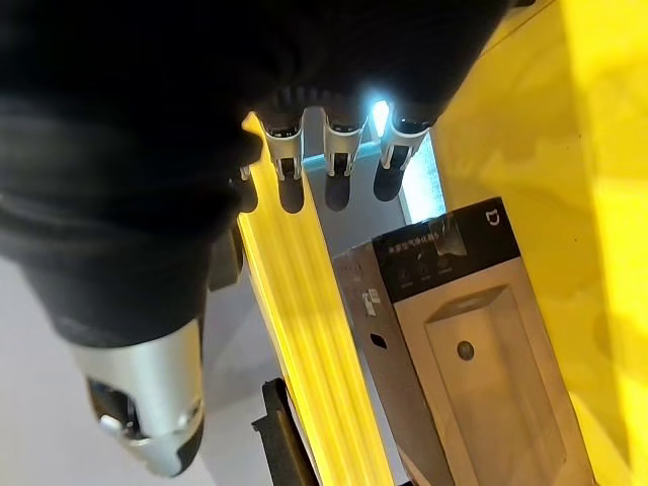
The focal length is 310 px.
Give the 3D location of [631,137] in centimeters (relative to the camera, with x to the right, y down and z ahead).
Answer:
(33.4, -12.5, 31.6)

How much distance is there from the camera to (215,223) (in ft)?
0.212

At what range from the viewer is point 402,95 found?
0.075m

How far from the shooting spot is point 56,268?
2.24 inches

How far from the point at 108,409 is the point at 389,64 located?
11.7 cm

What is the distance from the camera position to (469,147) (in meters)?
0.503

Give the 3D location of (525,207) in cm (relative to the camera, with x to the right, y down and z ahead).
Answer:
(30.9, -7.1, 44.9)

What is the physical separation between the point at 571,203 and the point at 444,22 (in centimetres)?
44.8

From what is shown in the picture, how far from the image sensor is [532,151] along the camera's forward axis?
1.361 ft

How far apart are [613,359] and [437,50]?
0.535 m

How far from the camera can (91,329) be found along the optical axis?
67 mm

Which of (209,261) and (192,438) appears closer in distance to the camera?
(209,261)

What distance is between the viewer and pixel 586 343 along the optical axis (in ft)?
1.410

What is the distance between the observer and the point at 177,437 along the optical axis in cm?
9.9

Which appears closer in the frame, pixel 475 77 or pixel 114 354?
pixel 114 354

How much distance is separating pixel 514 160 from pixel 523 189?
1.75 inches

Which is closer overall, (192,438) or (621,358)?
(192,438)
